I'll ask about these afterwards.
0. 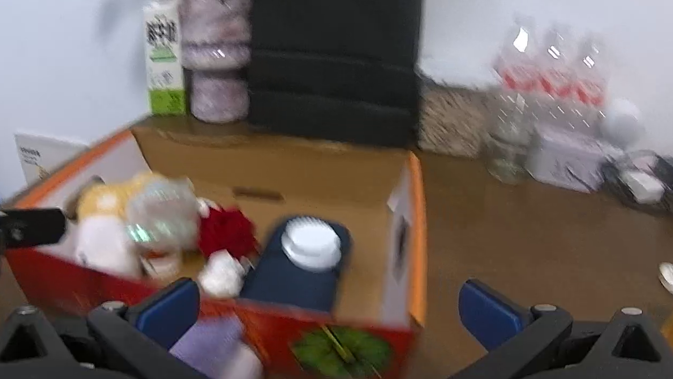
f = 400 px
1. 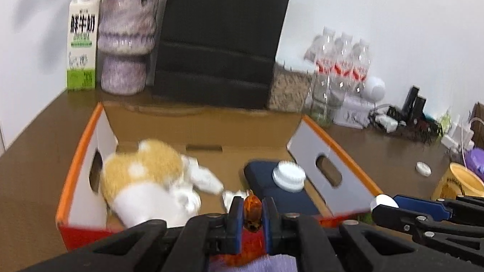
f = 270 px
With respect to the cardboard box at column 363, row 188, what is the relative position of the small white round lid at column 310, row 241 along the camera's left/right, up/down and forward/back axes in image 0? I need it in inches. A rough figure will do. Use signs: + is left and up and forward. (2, -2, -5)
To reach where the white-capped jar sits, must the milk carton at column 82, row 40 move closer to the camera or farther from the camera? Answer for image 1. closer
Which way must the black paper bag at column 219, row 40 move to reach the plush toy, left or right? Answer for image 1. left
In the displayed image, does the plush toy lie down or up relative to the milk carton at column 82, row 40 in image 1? down
